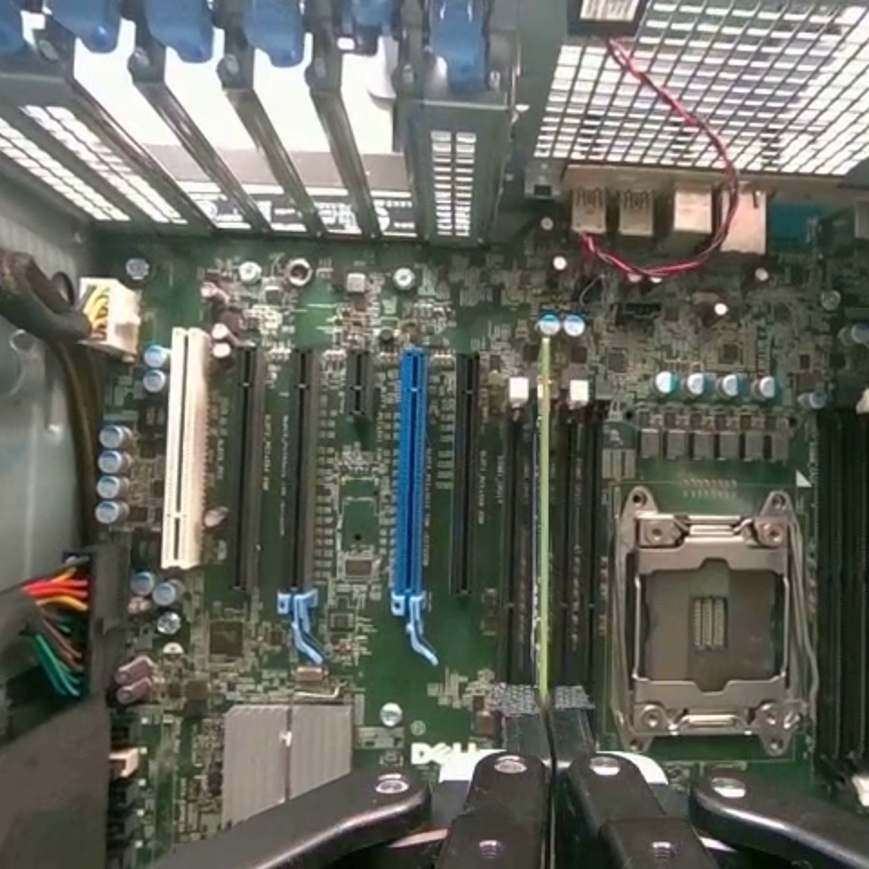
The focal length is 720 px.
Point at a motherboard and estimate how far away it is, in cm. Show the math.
Pixel: (413, 480)
Edges: (131, 551), (818, 517)
Span in pixels = sqrt((818 - 131)^2 + (551 - 517)^2) = 688 px
Actual span: about 26.3 cm
Distance from the camera = focal length * actual span / span in pixels = 720 * 26.3 / 688 = 27.5 cm
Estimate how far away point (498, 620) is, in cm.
27.1
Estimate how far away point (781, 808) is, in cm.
9.7
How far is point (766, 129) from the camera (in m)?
0.22
